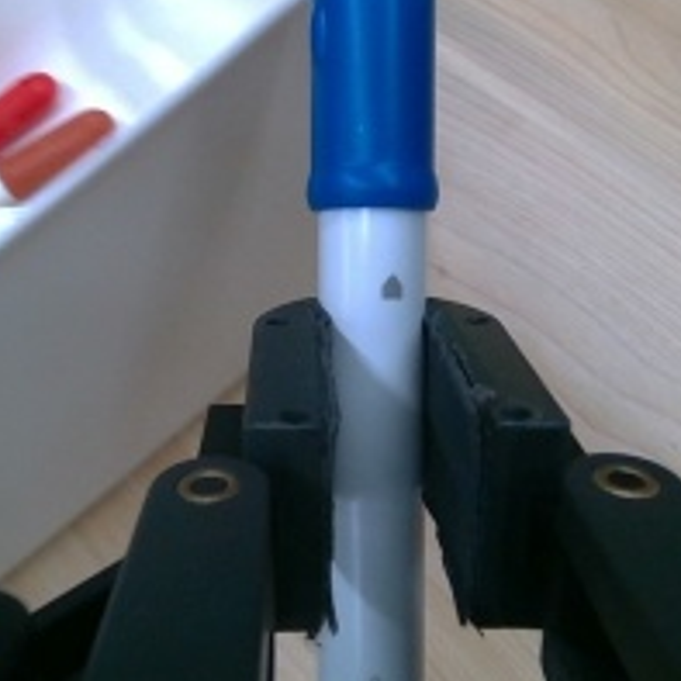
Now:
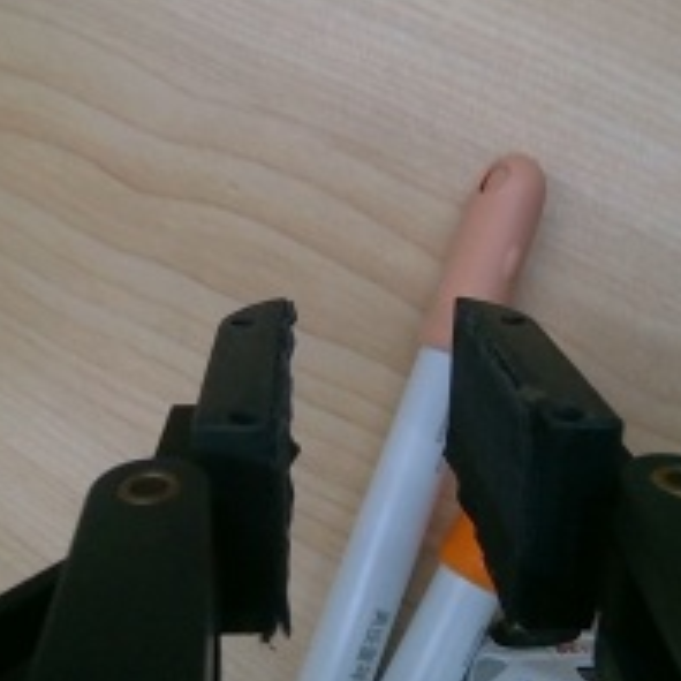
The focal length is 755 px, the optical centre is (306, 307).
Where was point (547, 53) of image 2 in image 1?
out of view
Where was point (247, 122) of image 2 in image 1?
out of view
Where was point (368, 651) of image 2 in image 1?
out of view
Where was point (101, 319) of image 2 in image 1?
hidden
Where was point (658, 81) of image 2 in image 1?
out of view
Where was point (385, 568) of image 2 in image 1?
out of view
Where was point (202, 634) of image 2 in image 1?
on the gripper
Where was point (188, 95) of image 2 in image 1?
[645, 364]
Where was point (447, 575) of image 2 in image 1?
out of view
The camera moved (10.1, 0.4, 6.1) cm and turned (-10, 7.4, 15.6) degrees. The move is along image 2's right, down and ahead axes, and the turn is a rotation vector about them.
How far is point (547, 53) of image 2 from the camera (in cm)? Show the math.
Same point in image 1: out of view, so can't triangulate
Estimated depth ≈ 18.1 cm
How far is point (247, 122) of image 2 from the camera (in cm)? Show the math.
Same point in image 1: out of view, so can't triangulate
Estimated depth ≈ 18.6 cm
